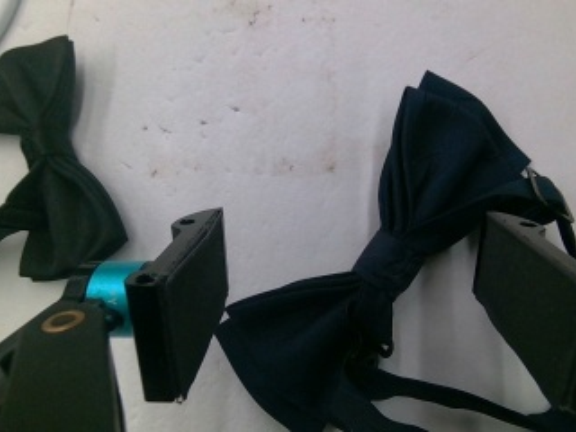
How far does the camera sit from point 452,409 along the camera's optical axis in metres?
0.12

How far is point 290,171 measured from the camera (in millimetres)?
147

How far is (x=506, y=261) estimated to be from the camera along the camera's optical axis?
84mm

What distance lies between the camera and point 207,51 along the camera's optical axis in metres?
0.17

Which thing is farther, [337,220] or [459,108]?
[337,220]

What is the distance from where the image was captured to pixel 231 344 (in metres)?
0.13

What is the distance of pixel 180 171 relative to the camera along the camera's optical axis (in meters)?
0.16

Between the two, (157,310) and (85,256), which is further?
(85,256)

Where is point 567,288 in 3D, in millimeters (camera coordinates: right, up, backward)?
(49, -13, -65)

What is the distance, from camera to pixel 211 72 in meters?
0.16

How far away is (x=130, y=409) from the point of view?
0.14m

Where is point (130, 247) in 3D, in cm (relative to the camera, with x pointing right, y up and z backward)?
(-6.1, -1.2, -15.5)

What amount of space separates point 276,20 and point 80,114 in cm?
9.3

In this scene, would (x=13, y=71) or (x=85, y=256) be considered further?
(x=13, y=71)

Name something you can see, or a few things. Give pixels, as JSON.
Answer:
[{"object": "navy bow tie", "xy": [400, 261]}]

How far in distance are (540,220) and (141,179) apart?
0.14 meters

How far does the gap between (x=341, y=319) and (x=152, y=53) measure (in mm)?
136

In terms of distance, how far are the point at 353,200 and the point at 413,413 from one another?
7.2cm
